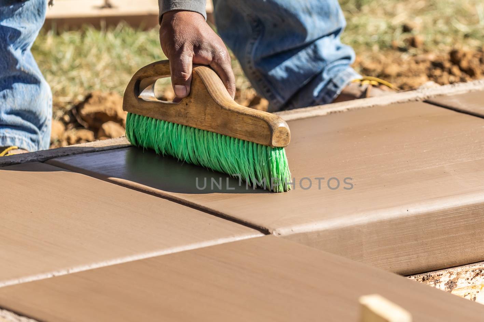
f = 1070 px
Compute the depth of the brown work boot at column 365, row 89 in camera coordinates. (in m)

2.29 metres

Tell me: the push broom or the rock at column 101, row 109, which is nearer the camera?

the push broom

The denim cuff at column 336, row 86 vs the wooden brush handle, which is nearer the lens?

the wooden brush handle

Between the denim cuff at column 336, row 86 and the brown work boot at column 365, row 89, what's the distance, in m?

0.07 metres

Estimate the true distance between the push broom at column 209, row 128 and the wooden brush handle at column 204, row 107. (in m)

0.03 metres

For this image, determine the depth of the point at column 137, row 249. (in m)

1.52 metres

